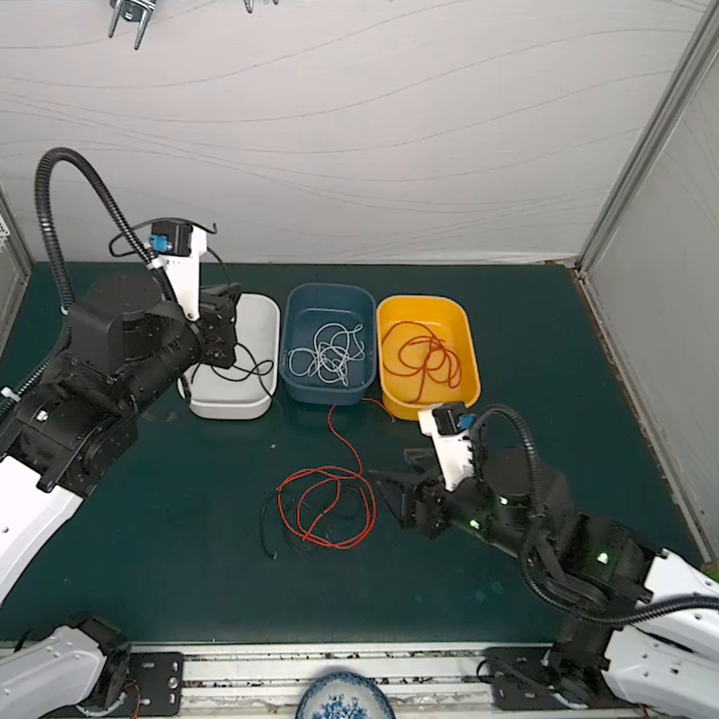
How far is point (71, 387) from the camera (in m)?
0.488
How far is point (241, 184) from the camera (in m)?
1.106
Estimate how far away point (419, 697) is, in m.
0.742
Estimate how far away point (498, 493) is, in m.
0.551
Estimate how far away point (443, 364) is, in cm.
107.4
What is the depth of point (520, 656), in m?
0.775
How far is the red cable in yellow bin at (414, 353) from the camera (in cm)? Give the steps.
Physical size: about 13.8 cm
Edge pixels: (393, 324), (434, 382)
Apparent size = sqrt((434 - 393)^2 + (382 - 324)^2) = 71 px
Focal length: about 590 px
Depth = focal length * physical size / apparent size = 590 * 13.8 / 71 = 114.7 cm
